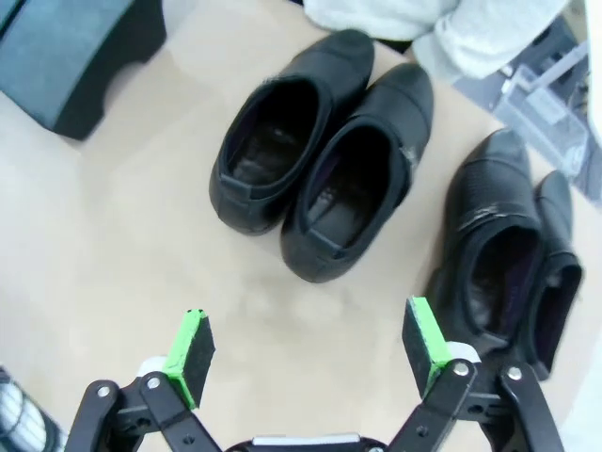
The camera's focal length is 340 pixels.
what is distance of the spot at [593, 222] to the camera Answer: 36.7 centimetres
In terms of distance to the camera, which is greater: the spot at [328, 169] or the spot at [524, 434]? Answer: the spot at [328, 169]
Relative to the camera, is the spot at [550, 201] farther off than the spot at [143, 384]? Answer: yes
